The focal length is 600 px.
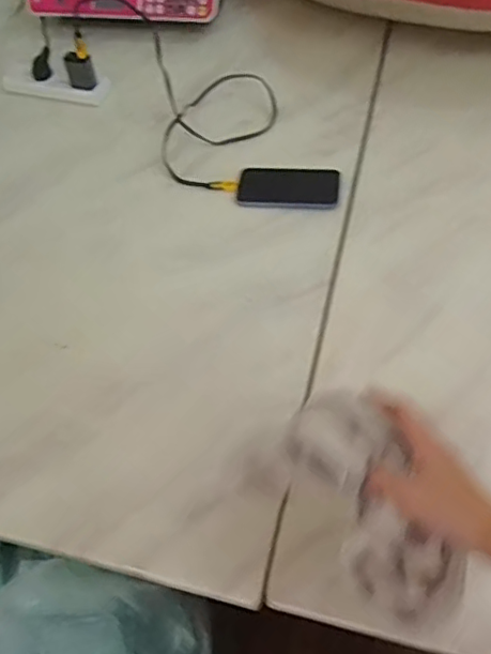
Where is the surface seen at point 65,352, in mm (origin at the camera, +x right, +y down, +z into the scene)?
(-218, 31, 737)

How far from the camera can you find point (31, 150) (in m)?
0.96

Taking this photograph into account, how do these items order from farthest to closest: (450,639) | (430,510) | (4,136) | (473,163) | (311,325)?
(4,136), (473,163), (311,325), (450,639), (430,510)

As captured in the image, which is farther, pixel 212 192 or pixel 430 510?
pixel 212 192

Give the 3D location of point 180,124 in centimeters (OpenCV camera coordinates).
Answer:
(-9.9, -30.9, 91.4)

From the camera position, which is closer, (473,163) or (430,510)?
(430,510)

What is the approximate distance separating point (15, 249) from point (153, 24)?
0.47 meters

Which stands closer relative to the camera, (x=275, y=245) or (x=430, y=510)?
(x=430, y=510)

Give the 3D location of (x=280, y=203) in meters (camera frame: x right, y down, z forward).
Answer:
(0.049, -0.171, 0.832)

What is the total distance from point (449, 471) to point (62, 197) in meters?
0.69

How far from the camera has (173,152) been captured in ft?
2.94

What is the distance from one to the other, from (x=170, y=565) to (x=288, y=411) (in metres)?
0.20

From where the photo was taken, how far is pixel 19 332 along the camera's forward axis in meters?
0.77

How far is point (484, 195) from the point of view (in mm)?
822

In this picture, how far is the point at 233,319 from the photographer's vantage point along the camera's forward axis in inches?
28.98

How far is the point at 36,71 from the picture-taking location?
38.46 inches

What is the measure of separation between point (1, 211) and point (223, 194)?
0.33 meters

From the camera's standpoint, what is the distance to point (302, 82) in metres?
1.01

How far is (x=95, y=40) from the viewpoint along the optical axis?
3.451 feet

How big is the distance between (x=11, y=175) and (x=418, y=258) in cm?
62.7

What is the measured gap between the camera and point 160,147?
0.92m

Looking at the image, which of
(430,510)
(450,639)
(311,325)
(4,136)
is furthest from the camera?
(4,136)

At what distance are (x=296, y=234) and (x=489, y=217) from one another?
0.858 feet
